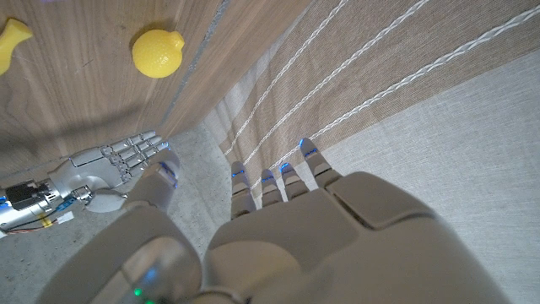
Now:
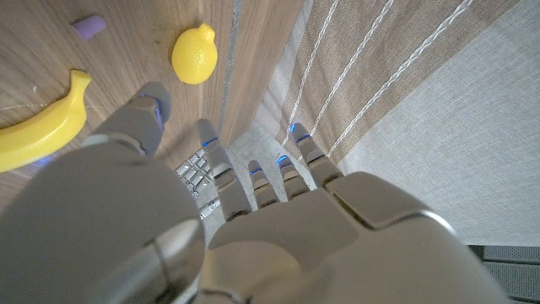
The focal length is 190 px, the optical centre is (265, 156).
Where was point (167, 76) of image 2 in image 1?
[122, 57]
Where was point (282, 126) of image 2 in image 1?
[228, 137]
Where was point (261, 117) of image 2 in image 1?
[211, 122]
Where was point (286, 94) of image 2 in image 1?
[239, 110]
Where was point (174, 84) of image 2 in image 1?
[127, 65]
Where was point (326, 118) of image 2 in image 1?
[269, 142]
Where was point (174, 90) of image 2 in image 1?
[125, 71]
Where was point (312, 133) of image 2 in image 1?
[253, 153]
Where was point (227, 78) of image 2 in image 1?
[185, 78]
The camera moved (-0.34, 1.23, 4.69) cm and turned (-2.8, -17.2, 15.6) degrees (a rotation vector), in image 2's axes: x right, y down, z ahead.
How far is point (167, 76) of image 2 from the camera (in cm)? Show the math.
Match in image 1: (122, 57)
Lens distortion: small, but non-square pixels can throw off triangulation
Depth by eye ≈ 30.1 cm
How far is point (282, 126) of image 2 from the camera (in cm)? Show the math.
Match in image 1: (228, 137)
Lens distortion: small
Corrected for the turn = (228, 137) rotated by (2.8, 17.2, -15.6) degrees = (280, 131)
Shift in y = 131 - 126 = 5 px, too small to triangulate
Depth by eye ≈ 86.4 cm
